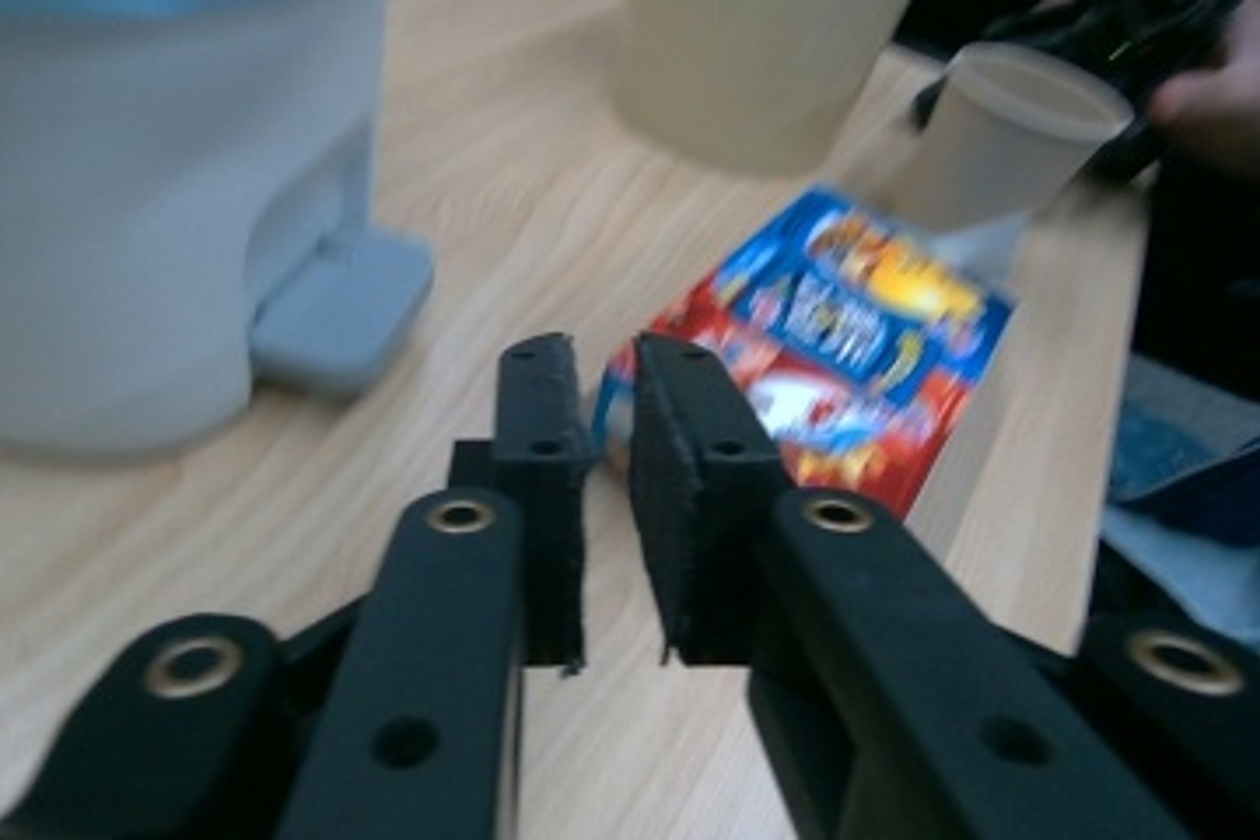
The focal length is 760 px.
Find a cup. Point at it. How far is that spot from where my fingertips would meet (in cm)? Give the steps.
Where the fingertips would meet: at (617, 433), depth ≈ 11.2 cm
Cup: at (1006, 131), depth ≈ 31.0 cm
Forward = object depth - fingertip depth = 31.0 - 11.2 = 19.8 cm
Right of the fingertips ≈ 17.8 cm
Down from the fingertips ≈ -12.1 cm
Distance = √(forward² + right² + down²) = √(19.8² + 17.8² + (-12.1)²) = 29.2 cm
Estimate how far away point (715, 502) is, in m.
0.084
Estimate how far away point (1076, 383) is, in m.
0.333
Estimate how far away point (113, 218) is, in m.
0.167
